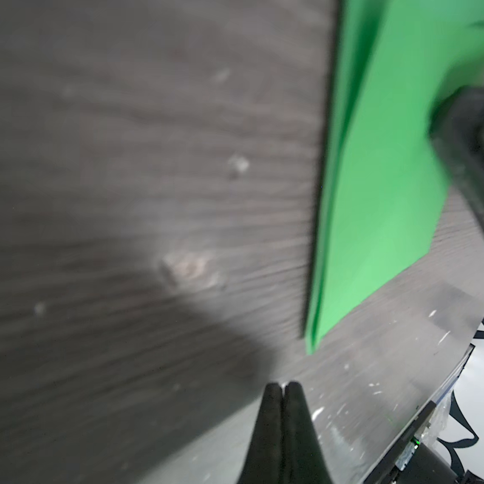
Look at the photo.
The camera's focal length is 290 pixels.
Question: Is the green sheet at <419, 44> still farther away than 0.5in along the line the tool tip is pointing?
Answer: yes

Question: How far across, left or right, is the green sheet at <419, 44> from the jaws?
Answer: The lateral shift required before the jaws line up with the green sheet at <419, 44> is 3.6cm to the right.

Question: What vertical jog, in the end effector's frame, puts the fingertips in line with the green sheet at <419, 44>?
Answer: The gripper's vertical error to the green sheet at <419, 44>, expressed in its own frame, is 9.6cm up.

